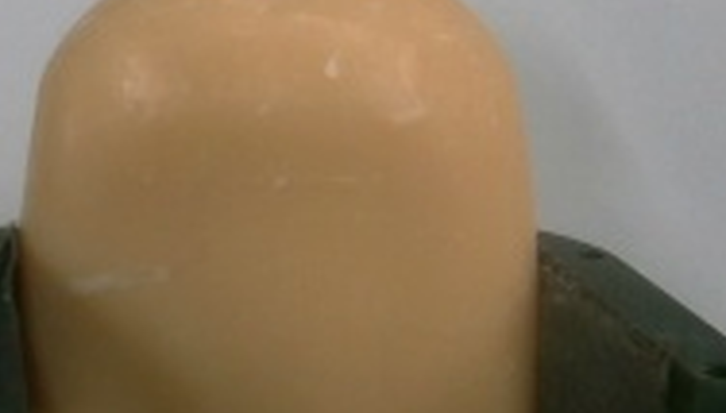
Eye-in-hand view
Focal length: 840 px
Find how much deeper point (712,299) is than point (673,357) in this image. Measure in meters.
0.052 meters.
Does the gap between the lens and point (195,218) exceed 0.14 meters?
No.
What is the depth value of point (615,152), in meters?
0.128 meters.
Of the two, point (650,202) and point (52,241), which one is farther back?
Point (650,202).
